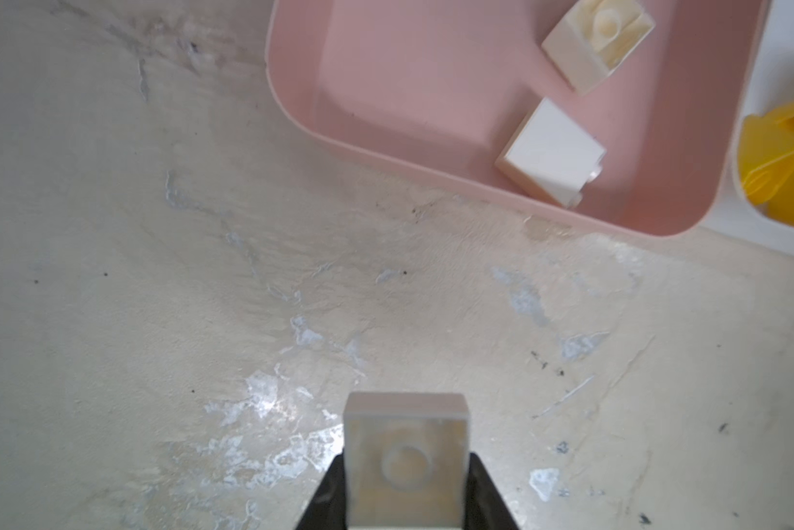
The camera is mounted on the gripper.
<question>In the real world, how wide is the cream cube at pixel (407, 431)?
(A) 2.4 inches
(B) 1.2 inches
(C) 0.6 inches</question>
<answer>(B)</answer>
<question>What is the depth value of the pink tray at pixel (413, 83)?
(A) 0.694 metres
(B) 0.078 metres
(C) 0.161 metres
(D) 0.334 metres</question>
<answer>(C)</answer>
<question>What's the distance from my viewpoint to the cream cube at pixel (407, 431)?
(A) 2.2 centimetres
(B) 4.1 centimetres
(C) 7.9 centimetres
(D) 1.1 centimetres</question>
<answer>(C)</answer>
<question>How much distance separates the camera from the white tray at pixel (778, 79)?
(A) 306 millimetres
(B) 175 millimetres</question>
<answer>(B)</answer>
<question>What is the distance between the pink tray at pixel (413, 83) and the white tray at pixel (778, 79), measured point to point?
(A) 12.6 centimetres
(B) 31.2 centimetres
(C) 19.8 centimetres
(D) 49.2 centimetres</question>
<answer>(C)</answer>
